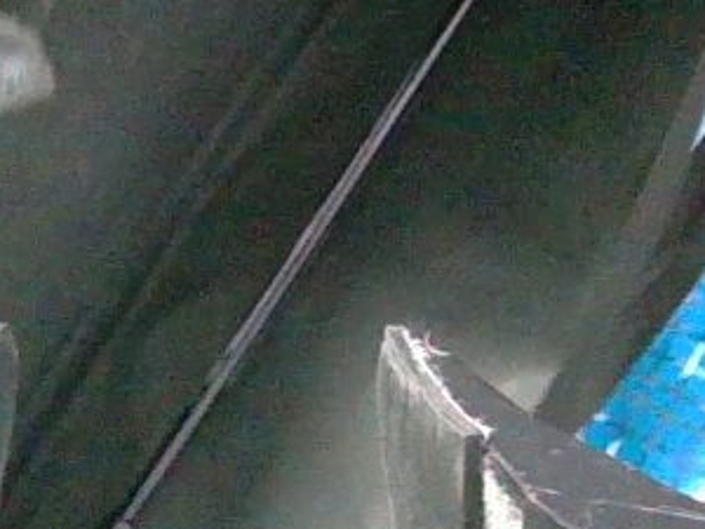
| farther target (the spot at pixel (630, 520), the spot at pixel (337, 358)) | the spot at pixel (337, 358) |
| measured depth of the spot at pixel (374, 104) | 35.8 cm |
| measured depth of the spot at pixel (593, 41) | 32.3 cm |
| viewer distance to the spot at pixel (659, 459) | 30.3 cm |
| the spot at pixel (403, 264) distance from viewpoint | 33.8 cm |
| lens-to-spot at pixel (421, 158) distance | 34.7 cm |
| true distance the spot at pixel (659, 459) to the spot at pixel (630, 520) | 23.8 cm |
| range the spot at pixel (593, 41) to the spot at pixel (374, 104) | 7.7 cm |
